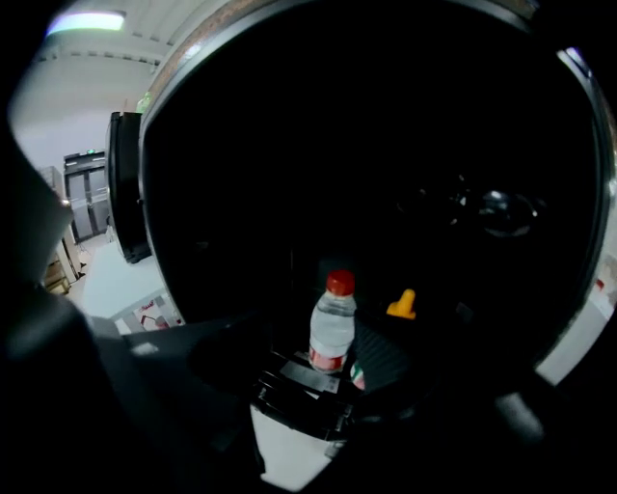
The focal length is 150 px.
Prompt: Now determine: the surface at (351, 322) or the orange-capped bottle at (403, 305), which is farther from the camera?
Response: surface at (351, 322)

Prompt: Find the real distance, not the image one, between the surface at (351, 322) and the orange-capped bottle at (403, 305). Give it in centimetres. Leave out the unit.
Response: 6.2

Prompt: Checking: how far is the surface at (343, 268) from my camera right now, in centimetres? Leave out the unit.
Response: 37.1

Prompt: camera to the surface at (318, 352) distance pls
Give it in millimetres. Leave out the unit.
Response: 167

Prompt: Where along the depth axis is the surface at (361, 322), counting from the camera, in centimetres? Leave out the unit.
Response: 7.5

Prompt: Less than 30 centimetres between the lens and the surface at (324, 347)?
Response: yes

